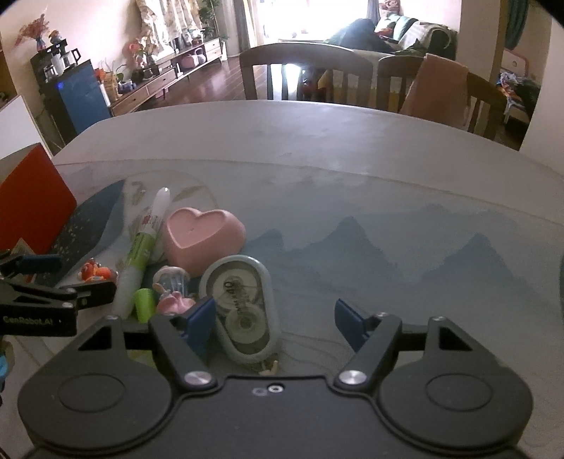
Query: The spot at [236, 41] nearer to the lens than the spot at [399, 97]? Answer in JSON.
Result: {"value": false}
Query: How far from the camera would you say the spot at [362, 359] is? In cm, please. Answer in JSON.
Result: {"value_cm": 6.6}
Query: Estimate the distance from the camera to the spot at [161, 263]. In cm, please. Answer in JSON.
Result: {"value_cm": 20.5}
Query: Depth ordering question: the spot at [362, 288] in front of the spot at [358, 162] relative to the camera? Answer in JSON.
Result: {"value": true}
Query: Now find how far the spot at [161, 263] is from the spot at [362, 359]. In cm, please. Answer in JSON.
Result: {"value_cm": 18.5}
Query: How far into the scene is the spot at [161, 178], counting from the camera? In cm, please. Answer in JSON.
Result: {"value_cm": 28.2}
